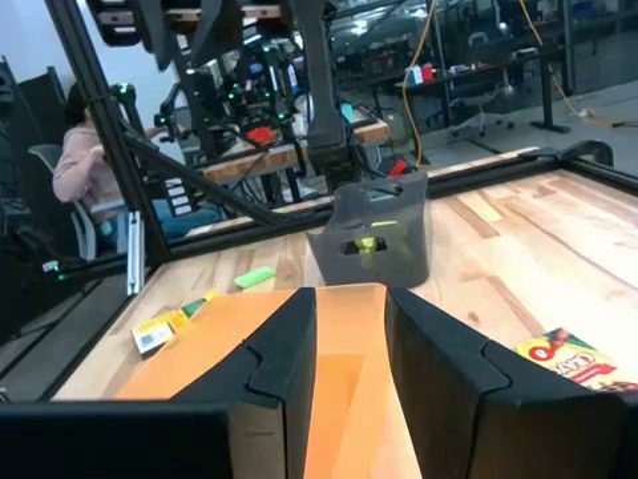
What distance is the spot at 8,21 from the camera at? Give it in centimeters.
306.6cm
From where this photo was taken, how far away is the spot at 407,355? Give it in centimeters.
8.7cm
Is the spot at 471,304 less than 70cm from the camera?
yes
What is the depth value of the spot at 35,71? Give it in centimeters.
318.8cm
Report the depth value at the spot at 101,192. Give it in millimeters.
1962mm
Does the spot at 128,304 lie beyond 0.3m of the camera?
yes
